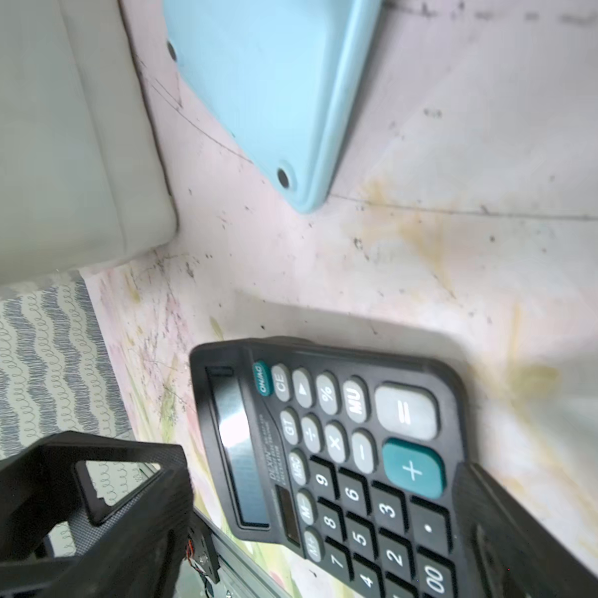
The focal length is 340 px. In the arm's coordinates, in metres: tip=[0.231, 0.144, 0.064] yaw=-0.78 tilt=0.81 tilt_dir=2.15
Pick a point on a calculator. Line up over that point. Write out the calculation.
Calculator: pixel (335, 434)
Where the gripper would land: (399, 418)
Error right in the picture ≈ -0.028 m
Error up in the picture ≈ -0.020 m
Picture right, in the arm's axes = (cos(yaw), sin(yaw)) = (cos(-0.78), sin(-0.78)) = (0.711, -0.703)
Picture up, in the arm's axes = (-sin(yaw), cos(yaw)) = (0.703, 0.711)
Move = error right × picture right + error up × picture up = -0.028 × (0.711, -0.703) + (-0.020) × (0.703, 0.711) = (-0.034, 0.005) m
Target = tip + move = (0.231, 0.144) + (-0.034, 0.005) = (0.197, 0.149) m
Distance to move = √((-0.034)² + 0.005²) = 0.034 m
Lined up already (within 0.02 m)? 0.034 ≥ 0.02, so no
